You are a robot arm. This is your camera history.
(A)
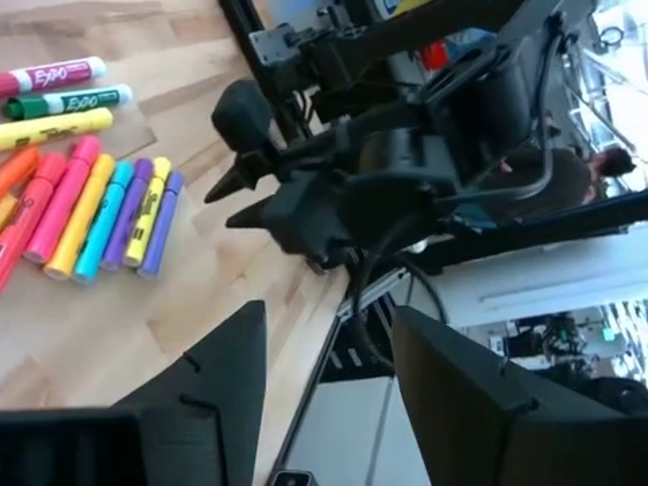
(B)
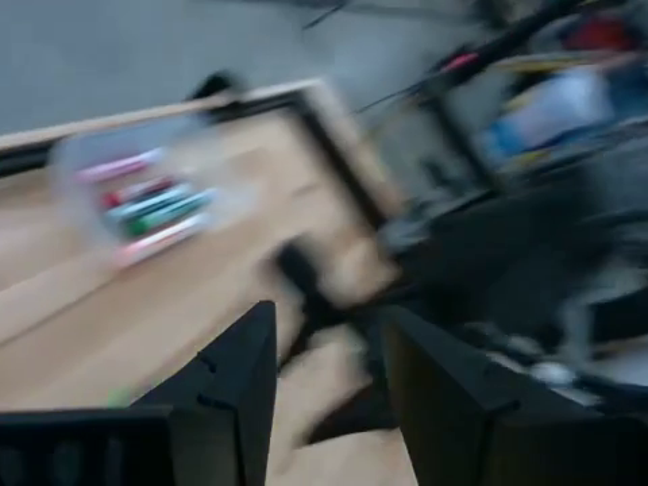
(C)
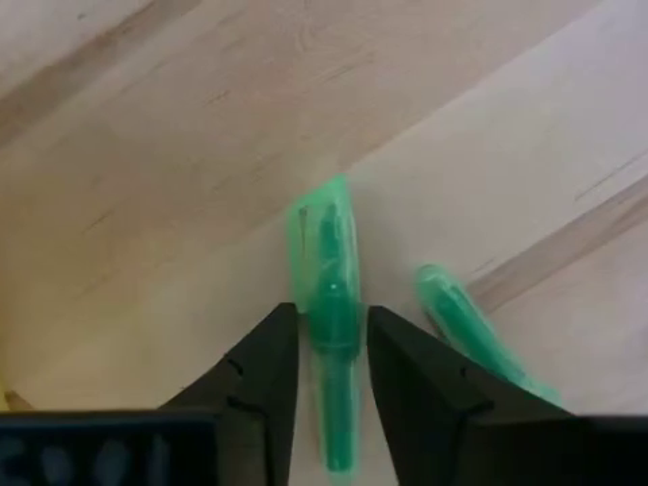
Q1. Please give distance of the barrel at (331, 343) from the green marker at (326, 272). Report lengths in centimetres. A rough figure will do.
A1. 2 centimeters

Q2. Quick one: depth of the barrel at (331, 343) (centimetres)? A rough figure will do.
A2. 10 centimeters

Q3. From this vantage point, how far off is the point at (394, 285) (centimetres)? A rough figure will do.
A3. 11 centimeters

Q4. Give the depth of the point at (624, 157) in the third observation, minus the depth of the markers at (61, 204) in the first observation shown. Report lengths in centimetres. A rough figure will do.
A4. -21 centimeters

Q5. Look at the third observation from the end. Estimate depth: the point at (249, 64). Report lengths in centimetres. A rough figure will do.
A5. 66 centimeters

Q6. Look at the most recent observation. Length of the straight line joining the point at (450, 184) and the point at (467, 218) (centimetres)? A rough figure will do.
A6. 1 centimeter

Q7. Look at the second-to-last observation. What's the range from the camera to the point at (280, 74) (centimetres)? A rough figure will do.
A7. 253 centimeters

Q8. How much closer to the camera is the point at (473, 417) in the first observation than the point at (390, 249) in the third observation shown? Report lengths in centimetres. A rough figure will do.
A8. 3 centimeters

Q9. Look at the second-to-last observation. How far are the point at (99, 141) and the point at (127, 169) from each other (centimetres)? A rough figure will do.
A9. 4 centimeters

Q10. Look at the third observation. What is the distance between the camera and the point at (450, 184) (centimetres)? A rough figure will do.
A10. 10 centimeters

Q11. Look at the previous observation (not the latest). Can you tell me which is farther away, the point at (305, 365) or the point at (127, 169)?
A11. the point at (305, 365)

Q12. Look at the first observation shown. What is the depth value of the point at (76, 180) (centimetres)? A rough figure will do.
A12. 33 centimeters

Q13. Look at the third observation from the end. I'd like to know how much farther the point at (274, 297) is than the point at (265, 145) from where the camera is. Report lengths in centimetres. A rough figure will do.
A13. 22 centimeters

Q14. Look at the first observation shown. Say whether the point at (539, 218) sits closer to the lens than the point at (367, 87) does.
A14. yes

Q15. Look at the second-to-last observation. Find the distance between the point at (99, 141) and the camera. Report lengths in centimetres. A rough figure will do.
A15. 44 centimeters

